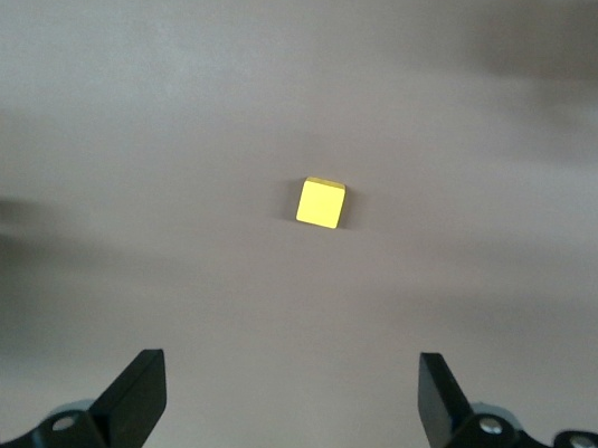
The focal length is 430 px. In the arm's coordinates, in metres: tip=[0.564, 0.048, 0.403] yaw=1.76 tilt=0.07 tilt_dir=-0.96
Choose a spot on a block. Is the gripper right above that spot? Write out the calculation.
Block: pixel (322, 202)
Where the gripper would land: (331, 212)
Offset right in the picture ≈ -0.011 m
Offset up in the picture ≈ 0.012 m
Picture right, in the arm's axes = (cos(yaw), sin(yaw)) = (cos(1.76), sin(1.76)) = (-0.188, 0.982)
Picture up, in the arm's axes = (-sin(yaw), cos(yaw)) = (-0.982, -0.188)
Move = offset right × picture right + offset up × picture up = -0.011 × (-0.188, 0.982) + 0.012 × (-0.982, -0.188) = (-0.010, -0.013) m
Goal = tip + move = (0.564, 0.048) + (-0.010, -0.013) = (0.554, 0.035) m
Length of the move = √((-0.010)² + (-0.013)²) = 0.016 m
Lined up (within 0.02 m)? 0.016 < 0.02, so yes
